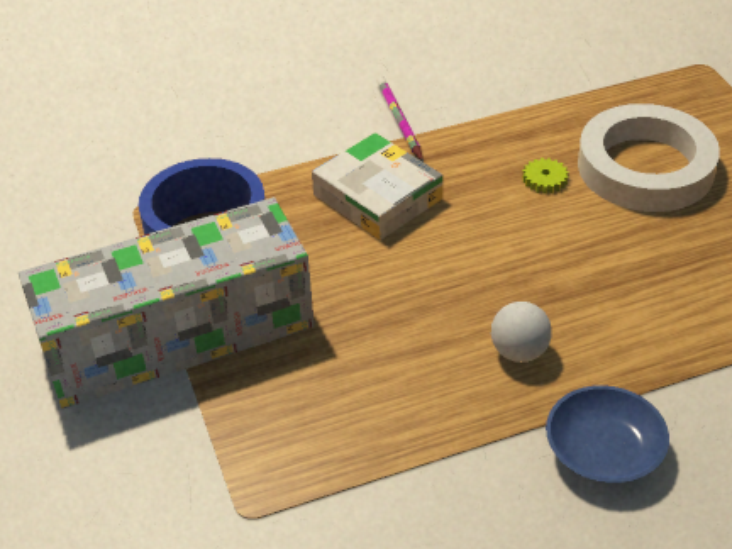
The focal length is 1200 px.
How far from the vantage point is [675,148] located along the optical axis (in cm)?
102.3

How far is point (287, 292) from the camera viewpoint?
851 mm

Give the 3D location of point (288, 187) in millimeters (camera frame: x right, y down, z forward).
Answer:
(-64, -72, 1002)

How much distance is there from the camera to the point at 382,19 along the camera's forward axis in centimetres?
118.3

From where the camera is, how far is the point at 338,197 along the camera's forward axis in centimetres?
96.5

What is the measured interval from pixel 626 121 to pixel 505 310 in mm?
267

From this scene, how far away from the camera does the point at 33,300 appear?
0.811m

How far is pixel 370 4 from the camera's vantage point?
1.204 metres

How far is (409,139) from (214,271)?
0.273 metres

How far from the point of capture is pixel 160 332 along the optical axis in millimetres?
827

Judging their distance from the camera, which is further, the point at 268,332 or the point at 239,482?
the point at 268,332

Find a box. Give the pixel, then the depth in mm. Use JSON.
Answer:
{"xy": [168, 300], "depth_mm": 811}

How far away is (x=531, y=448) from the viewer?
0.803m

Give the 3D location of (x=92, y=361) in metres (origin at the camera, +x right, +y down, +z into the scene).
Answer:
(-0.185, 0.059, 0.820)

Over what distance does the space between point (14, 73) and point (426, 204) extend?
432 mm

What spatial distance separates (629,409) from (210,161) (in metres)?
0.378

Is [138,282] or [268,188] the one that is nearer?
[138,282]

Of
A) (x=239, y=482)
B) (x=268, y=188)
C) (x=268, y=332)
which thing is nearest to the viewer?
(x=239, y=482)

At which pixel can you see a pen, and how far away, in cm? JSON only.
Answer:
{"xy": [400, 117], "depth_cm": 105.1}
